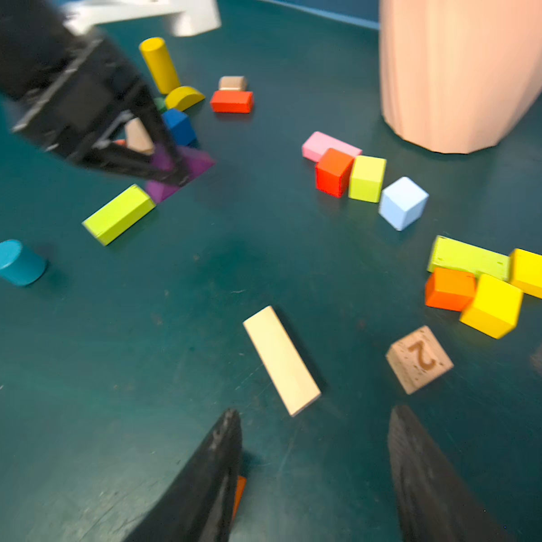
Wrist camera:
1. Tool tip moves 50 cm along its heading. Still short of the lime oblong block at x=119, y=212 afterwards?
no
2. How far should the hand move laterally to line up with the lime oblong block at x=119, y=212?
0.199 m to the left
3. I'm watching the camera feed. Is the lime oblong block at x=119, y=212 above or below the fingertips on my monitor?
above
